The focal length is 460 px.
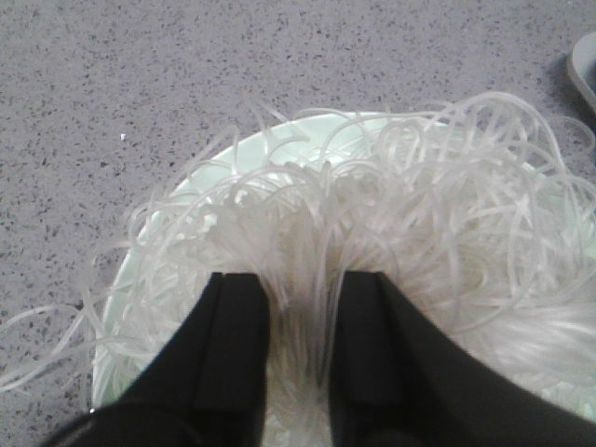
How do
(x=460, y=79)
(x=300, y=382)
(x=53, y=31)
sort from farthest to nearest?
(x=53, y=31), (x=460, y=79), (x=300, y=382)

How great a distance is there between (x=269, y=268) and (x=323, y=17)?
6.70 inches

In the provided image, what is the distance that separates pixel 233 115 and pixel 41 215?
95 millimetres

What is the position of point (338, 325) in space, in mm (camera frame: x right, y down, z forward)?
(8, 26, 98)

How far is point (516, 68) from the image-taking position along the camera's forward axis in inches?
8.81

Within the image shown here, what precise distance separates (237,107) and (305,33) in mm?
58

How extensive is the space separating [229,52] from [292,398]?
179mm

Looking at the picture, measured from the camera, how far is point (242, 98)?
222mm

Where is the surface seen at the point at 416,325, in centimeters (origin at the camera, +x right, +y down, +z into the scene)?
(2.2, 2.3, 8.6)

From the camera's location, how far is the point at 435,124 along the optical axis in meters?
0.184

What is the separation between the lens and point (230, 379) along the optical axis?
7.5 centimetres

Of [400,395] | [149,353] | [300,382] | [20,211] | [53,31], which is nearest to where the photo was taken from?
[400,395]

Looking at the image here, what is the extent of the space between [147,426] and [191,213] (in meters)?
0.109

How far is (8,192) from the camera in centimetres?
20.4

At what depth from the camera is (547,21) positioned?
0.236 m

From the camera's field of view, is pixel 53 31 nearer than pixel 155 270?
No

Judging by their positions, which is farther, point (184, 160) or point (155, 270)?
point (184, 160)

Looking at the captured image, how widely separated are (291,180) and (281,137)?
42mm

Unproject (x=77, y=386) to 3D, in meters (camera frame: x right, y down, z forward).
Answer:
(-0.080, 0.067, 0.167)

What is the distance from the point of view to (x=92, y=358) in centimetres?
17.1

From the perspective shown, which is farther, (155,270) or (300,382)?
(155,270)

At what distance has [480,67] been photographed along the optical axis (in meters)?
0.225

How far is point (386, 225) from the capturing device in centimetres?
13.6
